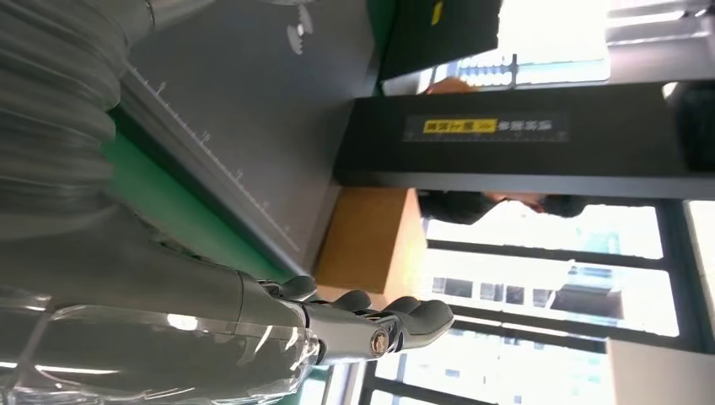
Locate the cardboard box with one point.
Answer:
(372, 245)

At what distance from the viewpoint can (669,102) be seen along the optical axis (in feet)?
1.478

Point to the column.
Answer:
[507, 139]
